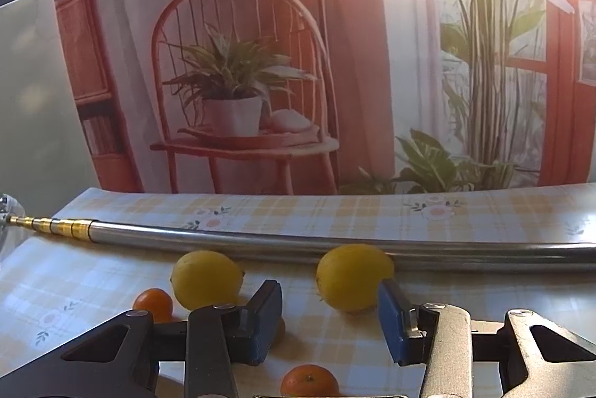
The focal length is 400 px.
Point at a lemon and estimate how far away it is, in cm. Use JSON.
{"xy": [349, 273], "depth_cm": 30.1}
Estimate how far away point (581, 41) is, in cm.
54.2
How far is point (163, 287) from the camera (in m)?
0.371
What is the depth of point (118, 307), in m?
0.349
